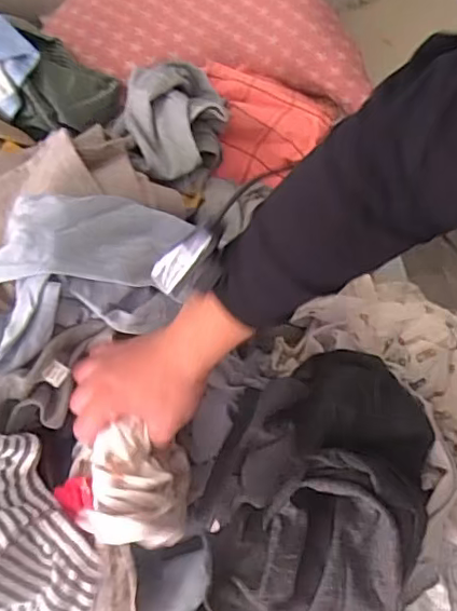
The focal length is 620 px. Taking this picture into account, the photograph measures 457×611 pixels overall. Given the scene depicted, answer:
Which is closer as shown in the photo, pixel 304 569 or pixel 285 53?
pixel 304 569

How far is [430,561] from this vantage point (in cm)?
77.8

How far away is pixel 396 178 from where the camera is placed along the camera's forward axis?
374 millimetres

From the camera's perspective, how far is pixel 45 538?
2.027ft

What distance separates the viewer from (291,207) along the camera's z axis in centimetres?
43.9

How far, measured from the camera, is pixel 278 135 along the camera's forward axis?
85.7 cm

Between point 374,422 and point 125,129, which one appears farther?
point 125,129

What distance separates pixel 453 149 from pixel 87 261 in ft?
1.253

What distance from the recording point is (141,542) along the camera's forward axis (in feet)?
1.846

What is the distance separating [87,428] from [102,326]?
0.103m

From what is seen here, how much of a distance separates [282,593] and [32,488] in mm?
268

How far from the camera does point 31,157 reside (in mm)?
776

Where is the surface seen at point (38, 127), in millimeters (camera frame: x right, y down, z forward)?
(-245, -229, 796)

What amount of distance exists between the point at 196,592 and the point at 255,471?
0.639ft

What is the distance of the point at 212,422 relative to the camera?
0.685m

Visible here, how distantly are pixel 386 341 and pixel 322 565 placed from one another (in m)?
0.291

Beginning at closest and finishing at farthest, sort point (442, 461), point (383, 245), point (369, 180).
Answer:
point (369, 180)
point (383, 245)
point (442, 461)

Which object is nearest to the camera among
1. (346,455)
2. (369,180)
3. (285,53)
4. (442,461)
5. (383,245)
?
(369,180)

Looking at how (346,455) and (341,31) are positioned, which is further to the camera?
(341,31)

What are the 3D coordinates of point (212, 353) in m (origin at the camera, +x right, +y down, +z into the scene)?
(-0.013, 0.041, 0.543)

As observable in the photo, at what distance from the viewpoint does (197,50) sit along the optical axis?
88.4 centimetres

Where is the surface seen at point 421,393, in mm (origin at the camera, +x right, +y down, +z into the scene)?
(251, 113, 809)

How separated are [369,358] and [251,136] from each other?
1.151 feet
